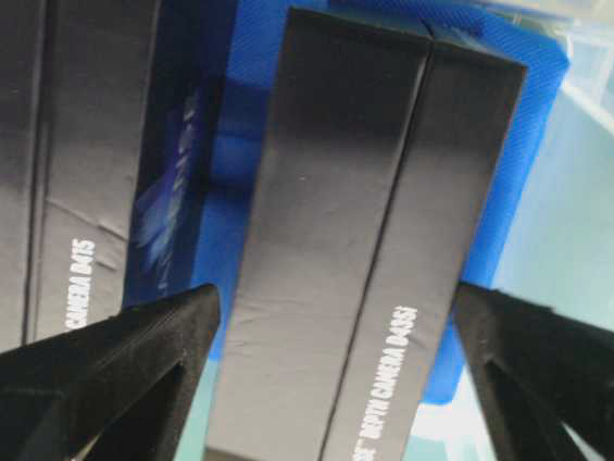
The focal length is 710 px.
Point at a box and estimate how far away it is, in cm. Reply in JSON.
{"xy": [349, 76], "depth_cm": 14.8}
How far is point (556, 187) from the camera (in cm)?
21.3
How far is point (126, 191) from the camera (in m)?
0.16
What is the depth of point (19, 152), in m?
0.16
